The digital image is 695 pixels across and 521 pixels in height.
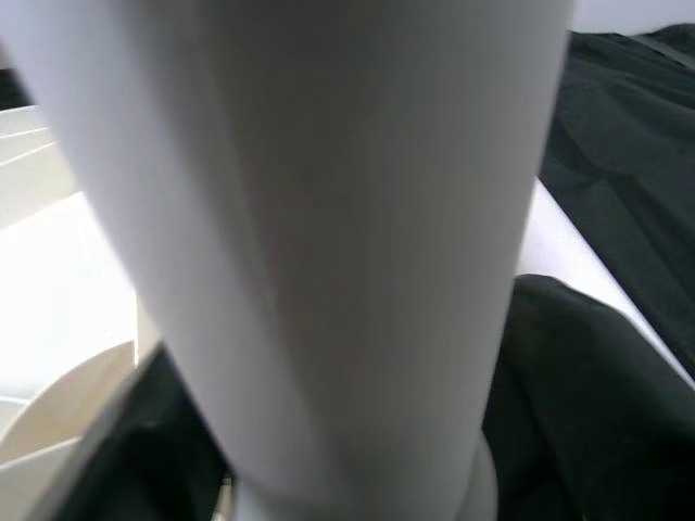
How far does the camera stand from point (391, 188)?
0.046 m

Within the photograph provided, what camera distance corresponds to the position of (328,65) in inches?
1.59

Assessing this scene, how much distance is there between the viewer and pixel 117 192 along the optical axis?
5.2cm

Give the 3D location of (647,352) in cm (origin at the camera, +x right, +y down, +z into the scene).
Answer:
(4.4, 1.4, 6.3)

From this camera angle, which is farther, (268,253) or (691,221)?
(691,221)

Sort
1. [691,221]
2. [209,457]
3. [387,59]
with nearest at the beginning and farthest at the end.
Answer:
[387,59], [209,457], [691,221]

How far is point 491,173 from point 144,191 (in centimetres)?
3.9

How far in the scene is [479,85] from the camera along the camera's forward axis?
43 millimetres

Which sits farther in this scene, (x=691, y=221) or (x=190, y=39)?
(x=691, y=221)

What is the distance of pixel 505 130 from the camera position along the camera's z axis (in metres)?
0.047

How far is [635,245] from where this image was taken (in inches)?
6.39

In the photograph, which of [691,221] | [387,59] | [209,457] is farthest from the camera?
[691,221]

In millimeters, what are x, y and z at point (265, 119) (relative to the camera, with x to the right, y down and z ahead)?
(-8, -13, 43)

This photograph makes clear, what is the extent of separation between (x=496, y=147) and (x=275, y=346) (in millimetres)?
36

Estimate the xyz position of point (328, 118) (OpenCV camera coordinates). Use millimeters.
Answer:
(-2, -13, 43)

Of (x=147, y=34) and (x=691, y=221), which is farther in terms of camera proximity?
(x=691, y=221)

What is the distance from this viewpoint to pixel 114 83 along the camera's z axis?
0.044 metres

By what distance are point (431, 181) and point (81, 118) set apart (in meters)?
0.039

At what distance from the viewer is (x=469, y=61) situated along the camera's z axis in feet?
0.136

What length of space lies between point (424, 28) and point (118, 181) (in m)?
0.038

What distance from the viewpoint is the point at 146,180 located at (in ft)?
0.162

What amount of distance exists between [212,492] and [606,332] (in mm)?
62
